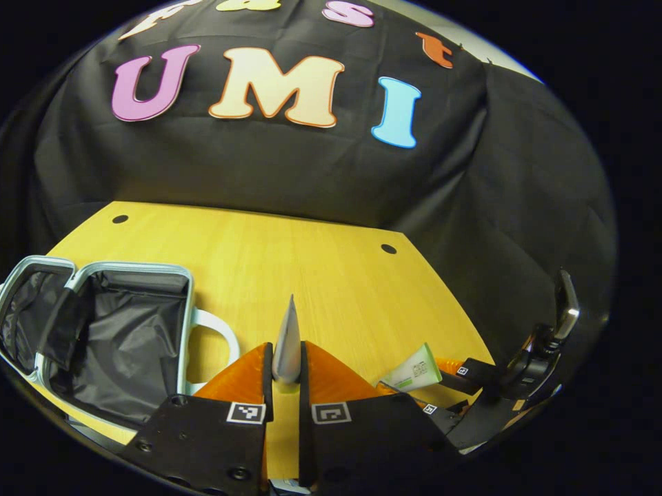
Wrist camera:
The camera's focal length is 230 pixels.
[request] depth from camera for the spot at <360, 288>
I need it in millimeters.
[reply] 478 mm
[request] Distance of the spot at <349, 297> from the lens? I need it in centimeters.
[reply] 44.3 cm
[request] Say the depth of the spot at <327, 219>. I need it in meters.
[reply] 0.735 m
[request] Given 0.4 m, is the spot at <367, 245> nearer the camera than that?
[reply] no
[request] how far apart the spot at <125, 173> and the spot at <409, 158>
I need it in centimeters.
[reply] 92.5 cm
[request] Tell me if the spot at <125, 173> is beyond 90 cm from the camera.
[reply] no
